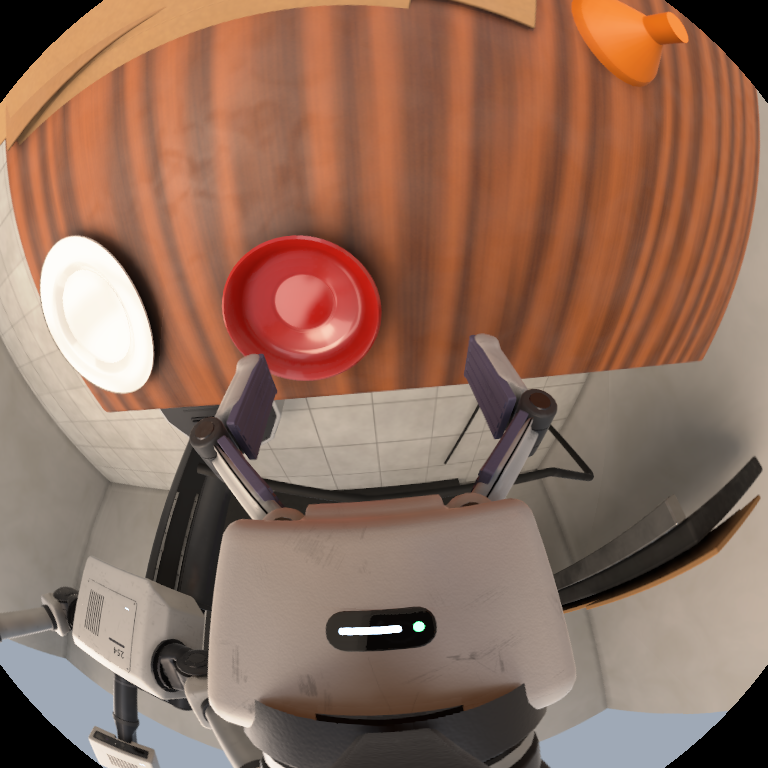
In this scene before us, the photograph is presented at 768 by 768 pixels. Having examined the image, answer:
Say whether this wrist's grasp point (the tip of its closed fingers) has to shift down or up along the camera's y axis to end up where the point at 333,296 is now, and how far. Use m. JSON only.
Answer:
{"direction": "up", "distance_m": 0.052}

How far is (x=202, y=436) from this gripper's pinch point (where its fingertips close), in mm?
80

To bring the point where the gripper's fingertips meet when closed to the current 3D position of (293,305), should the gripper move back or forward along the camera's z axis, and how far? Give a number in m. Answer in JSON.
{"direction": "forward", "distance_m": 0.062}

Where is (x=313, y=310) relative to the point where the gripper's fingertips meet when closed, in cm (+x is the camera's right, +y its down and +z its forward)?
(-4.4, -4.4, 6.7)

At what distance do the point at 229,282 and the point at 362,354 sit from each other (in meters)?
0.105

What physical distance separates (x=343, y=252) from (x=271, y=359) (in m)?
0.102

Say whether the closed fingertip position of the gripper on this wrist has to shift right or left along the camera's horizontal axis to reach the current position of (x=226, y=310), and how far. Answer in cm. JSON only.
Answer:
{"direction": "left", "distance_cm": 9.9}

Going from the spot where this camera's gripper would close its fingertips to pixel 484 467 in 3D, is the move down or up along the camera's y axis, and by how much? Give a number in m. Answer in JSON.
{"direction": "down", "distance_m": 0.034}

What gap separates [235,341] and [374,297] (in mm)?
104

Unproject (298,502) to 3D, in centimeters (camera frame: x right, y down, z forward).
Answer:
(-57.8, 80.1, 176.7)

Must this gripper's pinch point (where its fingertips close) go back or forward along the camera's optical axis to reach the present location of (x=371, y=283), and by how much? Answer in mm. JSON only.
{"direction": "forward", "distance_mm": 32}

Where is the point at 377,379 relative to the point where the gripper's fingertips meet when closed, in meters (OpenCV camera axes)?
(0.002, 0.006, 0.124)

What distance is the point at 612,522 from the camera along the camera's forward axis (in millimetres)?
1054

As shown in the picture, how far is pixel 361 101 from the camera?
0.113 meters

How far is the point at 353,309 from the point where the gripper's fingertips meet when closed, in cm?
7.9

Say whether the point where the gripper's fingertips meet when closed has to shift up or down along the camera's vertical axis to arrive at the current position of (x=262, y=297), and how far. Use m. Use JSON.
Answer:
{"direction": "up", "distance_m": 0.052}

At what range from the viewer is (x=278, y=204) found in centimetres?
15.4

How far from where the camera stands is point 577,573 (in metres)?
0.544

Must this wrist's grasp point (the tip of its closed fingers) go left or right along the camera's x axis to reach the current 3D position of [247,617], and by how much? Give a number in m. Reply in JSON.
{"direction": "left", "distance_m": 0.018}

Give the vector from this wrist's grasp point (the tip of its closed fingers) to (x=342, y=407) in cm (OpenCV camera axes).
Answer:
(-18.6, 12.0, 118.8)
